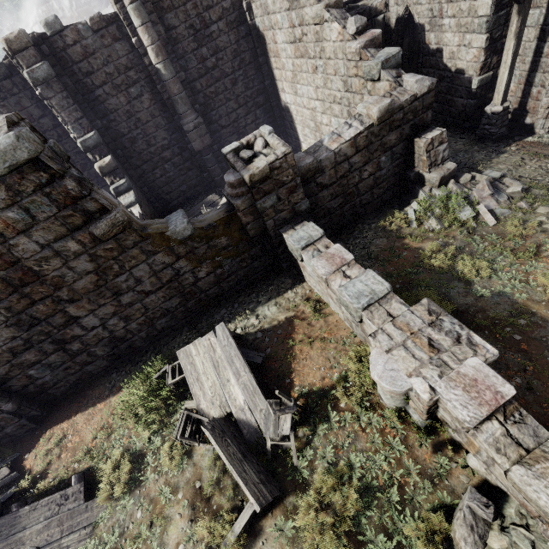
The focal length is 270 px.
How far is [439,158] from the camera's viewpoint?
8305 millimetres

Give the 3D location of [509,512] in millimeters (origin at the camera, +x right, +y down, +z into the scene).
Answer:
(3118, 3164, 3648)

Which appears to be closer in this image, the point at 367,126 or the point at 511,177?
the point at 367,126

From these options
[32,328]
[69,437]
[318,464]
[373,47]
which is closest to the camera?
[318,464]

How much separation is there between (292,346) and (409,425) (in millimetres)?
2874

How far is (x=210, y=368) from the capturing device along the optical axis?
629cm

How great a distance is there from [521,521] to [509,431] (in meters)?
1.15

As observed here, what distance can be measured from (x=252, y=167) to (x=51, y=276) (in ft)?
16.9

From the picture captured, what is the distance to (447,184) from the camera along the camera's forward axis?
8578mm

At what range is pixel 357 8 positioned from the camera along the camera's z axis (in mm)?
12359

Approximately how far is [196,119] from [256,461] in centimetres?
1394

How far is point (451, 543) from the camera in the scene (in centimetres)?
373

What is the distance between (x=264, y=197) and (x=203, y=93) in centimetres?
987

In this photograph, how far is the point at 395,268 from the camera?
739 centimetres

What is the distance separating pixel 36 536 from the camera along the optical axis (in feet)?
17.2

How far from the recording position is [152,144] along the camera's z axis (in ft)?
44.5

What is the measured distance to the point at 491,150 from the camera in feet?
32.1

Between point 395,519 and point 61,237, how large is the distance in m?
7.84

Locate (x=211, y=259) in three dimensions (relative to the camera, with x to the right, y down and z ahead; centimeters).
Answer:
(-176, -42, 767)

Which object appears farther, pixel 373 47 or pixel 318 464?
pixel 373 47

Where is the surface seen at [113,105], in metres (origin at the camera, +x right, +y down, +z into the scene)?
(-7.10, -7.48, 12.12)

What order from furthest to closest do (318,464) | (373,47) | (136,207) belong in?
(136,207) > (373,47) > (318,464)

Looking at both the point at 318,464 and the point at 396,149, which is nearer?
the point at 318,464
